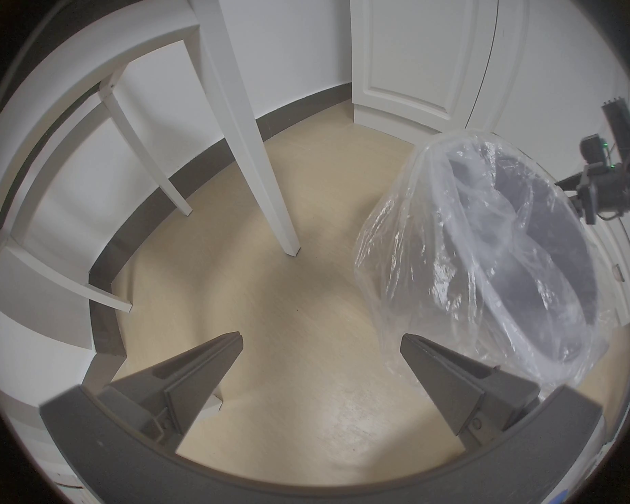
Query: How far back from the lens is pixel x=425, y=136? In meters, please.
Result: Depth: 0.454 meters.
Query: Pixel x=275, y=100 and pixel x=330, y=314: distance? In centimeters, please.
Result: I get 73.4 centimeters.
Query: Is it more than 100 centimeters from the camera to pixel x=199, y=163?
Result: no
